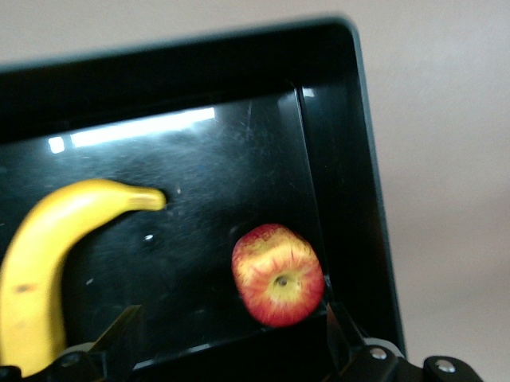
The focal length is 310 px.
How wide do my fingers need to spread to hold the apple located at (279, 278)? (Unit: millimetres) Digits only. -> 60
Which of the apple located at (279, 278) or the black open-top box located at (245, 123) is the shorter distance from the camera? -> apple
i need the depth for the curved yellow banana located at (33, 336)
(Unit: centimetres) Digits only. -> 21.9
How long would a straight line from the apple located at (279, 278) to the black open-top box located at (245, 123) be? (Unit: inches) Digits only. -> 5.1
